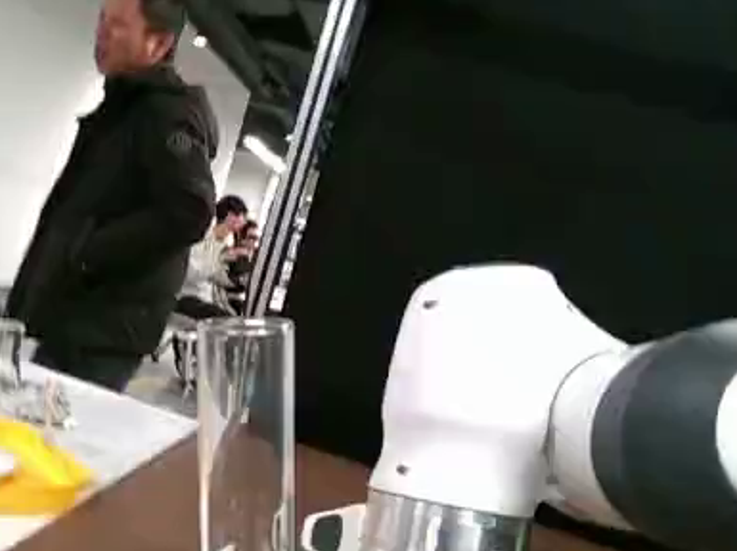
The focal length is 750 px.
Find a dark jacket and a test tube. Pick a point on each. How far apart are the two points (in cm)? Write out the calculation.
Dark jacket: pixel (129, 203), depth ≈ 150.2 cm
Test tube: pixel (244, 398), depth ≈ 14.7 cm
Offset in the image plane ≈ 45.2 cm
Depth offset = 150.2 - 14.7 = 135.5 cm
Total distance = √(offset in the image plane² + depth offset²) = √(45.2² + 135.5²) = 142.8 cm
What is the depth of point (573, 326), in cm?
37.4
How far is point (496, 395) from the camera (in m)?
0.359
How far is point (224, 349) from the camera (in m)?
0.147
